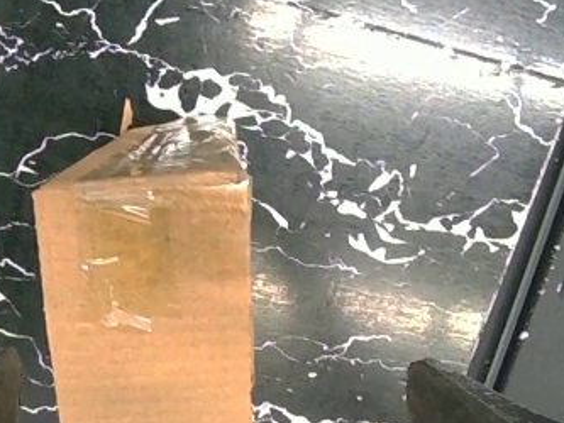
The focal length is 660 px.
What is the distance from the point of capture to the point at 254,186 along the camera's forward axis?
0.340 metres

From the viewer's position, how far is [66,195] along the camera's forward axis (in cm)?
15.0

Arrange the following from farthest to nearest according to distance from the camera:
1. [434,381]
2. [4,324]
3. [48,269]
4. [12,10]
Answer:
[4,324] → [12,10] → [48,269] → [434,381]

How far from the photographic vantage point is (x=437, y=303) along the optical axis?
35.7 centimetres

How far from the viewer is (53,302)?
6.11 inches

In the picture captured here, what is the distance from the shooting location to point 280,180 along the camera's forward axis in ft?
1.117

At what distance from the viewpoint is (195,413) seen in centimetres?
16.5

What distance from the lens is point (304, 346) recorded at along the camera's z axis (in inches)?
14.04

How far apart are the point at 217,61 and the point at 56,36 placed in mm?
79

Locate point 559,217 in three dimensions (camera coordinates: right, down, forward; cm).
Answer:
(14.2, 0.4, 35.3)

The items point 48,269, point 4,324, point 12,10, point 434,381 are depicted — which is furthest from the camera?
point 4,324

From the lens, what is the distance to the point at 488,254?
35.4 cm

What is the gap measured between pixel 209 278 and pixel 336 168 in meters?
0.193

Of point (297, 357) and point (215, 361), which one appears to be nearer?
point (215, 361)

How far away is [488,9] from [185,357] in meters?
0.247

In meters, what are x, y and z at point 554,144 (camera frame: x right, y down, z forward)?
(0.135, -0.032, 0.346)

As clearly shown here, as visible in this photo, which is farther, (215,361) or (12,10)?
(12,10)

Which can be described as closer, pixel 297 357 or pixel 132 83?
pixel 132 83

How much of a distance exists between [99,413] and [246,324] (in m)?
0.045

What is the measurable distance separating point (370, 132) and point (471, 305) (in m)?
0.108

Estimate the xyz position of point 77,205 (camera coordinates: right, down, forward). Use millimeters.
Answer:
(-48, -1, 151)

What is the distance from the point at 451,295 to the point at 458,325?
0.059ft

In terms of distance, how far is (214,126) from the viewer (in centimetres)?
31.8
